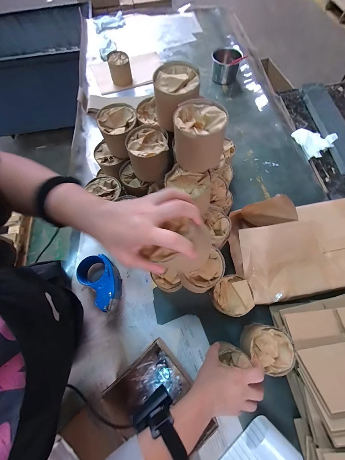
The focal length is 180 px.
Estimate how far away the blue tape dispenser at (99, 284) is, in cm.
50.1
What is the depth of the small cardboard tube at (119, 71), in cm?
81.8
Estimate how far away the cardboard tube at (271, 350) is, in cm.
41.8
